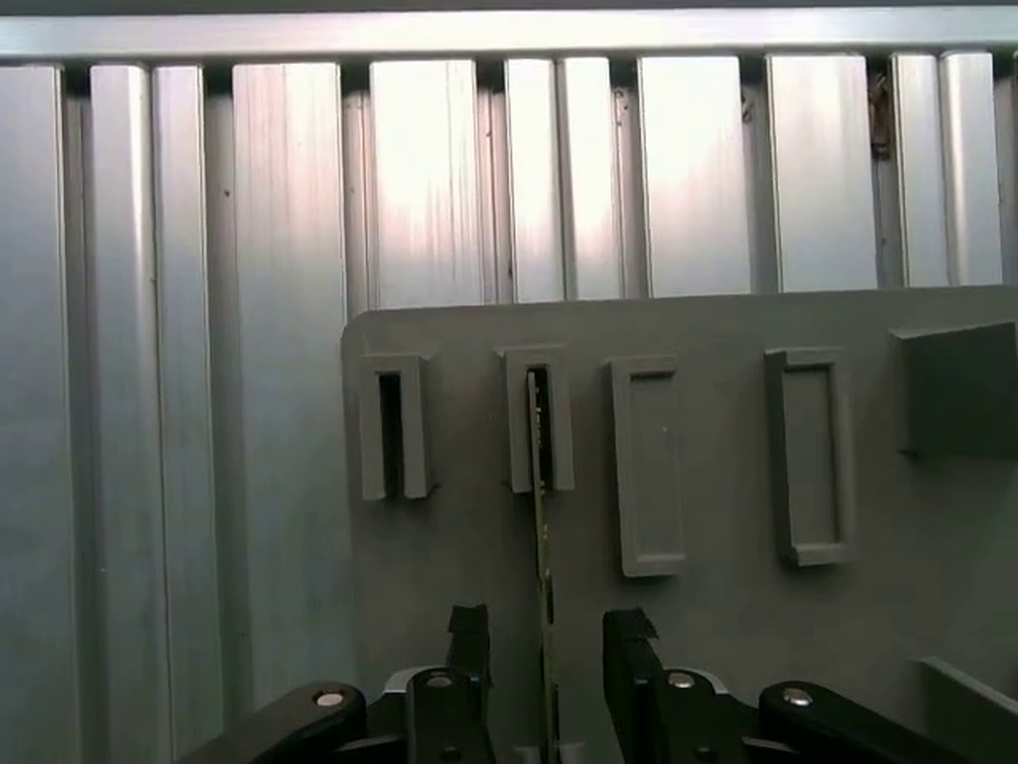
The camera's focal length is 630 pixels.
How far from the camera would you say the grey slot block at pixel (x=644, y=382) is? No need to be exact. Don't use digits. seventeen centimetres
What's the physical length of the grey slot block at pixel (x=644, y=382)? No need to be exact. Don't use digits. six centimetres
